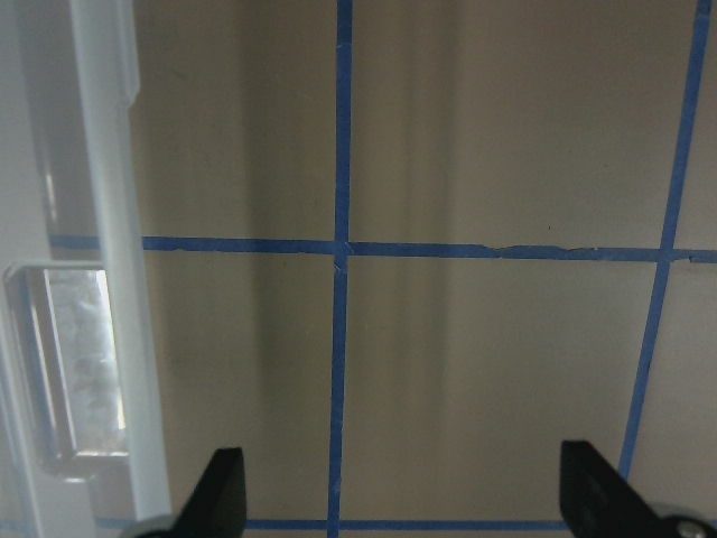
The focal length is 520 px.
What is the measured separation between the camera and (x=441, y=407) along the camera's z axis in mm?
410

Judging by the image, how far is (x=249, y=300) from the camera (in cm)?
38.3

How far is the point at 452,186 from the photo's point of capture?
36.4 centimetres

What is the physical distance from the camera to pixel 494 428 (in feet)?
1.367

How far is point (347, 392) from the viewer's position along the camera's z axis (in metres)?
0.405

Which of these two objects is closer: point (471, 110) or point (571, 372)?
point (471, 110)

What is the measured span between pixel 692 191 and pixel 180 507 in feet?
1.525

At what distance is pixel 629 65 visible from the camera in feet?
1.134

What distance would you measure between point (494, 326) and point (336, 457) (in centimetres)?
16.4

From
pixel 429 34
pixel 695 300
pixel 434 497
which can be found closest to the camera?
pixel 429 34

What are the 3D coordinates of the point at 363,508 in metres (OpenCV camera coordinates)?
(0.002, 0.200, 0.435)

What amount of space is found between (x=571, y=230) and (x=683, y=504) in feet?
0.885

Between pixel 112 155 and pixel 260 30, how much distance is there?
0.593ft

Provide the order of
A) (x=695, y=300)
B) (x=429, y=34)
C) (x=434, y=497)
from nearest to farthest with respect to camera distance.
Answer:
1. (x=429, y=34)
2. (x=695, y=300)
3. (x=434, y=497)

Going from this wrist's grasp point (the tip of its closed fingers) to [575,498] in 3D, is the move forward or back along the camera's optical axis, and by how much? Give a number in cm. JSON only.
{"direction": "back", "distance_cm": 2.5}

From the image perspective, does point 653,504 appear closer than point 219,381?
No

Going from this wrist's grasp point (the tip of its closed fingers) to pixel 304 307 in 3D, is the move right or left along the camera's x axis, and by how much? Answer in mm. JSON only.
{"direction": "left", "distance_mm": 54}

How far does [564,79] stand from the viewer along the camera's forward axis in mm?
347

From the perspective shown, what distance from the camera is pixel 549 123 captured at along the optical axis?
35.4 cm

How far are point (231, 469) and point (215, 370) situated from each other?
0.278 m

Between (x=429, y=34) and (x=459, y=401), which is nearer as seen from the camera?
(x=429, y=34)

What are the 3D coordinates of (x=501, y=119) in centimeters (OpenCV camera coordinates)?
(9.5, -10.1, 35.3)

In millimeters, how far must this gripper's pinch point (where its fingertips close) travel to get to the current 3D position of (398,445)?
273

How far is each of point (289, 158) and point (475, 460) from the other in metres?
0.279

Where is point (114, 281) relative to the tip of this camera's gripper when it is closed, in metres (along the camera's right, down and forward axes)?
(-0.113, -0.052, 0.055)

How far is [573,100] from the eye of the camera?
0.351 m

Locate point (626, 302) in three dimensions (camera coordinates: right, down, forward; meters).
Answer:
(0.199, 0.025, 0.390)
